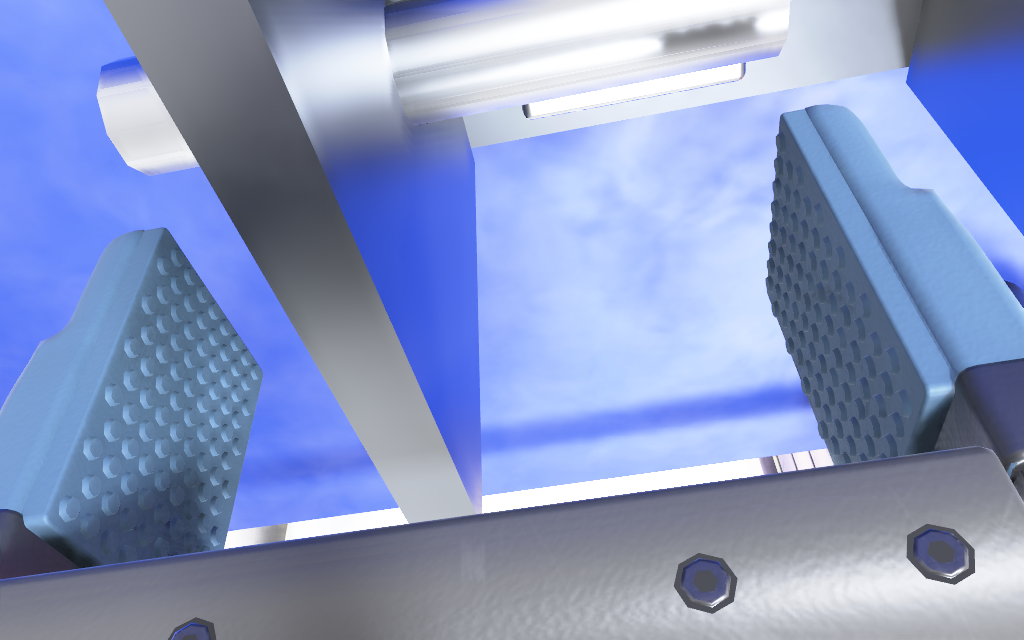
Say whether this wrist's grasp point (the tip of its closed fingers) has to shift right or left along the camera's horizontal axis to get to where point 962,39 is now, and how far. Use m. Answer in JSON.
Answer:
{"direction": "right", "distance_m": 0.112}

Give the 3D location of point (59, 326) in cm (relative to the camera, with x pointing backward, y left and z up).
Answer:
(-32.9, 19.3, -0.3)

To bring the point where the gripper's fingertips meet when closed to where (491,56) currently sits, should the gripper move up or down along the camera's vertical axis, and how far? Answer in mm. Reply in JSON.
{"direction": "up", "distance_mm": 35}

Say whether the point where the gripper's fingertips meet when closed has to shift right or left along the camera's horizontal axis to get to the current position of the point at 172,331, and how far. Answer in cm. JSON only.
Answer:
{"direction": "left", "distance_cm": 4.8}

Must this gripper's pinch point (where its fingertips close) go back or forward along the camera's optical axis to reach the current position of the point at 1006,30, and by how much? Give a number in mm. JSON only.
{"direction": "forward", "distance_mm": 35}

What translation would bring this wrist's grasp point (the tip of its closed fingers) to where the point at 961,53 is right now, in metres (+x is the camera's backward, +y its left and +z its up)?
(-0.055, -0.113, 0.054)

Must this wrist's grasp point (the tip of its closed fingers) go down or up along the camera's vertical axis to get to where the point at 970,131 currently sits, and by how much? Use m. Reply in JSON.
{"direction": "up", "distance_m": 0.036}

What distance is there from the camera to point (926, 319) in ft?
0.269

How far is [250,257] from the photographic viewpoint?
1.004 ft

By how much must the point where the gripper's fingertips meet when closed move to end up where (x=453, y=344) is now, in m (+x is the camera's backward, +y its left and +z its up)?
(-0.018, 0.007, -0.015)

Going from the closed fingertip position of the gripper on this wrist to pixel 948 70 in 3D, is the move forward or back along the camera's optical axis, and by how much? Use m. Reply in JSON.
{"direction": "forward", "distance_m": 0.062}

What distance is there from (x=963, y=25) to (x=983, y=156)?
31mm

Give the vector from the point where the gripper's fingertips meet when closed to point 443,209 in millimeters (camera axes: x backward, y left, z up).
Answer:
(-31, 10, 13)

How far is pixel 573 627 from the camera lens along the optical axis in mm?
60

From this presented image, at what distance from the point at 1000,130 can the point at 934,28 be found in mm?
39

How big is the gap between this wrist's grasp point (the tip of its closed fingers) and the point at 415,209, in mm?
15

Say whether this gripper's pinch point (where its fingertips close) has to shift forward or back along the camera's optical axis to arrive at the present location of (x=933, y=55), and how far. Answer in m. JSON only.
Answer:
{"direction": "forward", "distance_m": 0.069}

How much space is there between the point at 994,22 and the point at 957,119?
28mm

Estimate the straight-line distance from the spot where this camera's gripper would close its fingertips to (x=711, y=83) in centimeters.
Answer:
7.5

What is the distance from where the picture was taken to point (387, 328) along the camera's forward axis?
10.6cm
